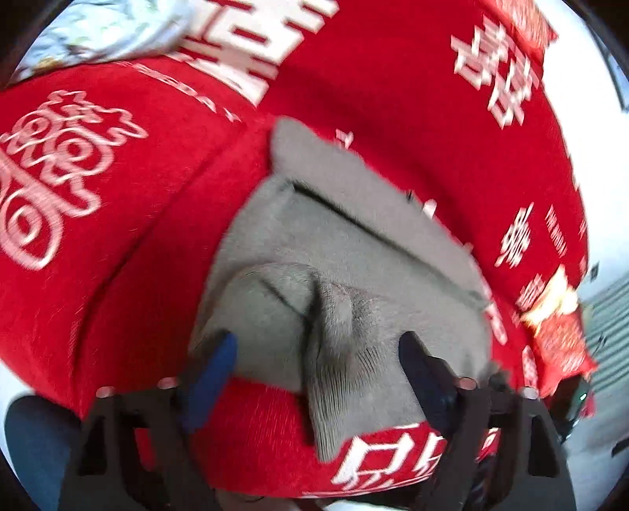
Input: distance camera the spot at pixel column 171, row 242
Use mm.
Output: 154 millimetres
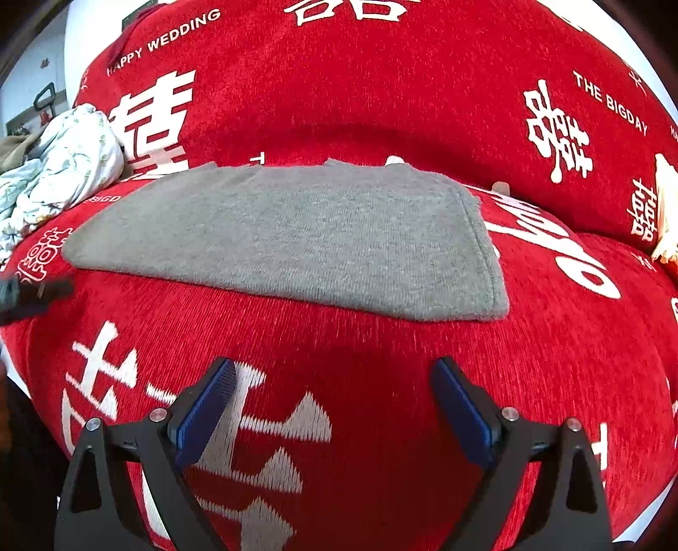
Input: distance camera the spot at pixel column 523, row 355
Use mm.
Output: 113 millimetres
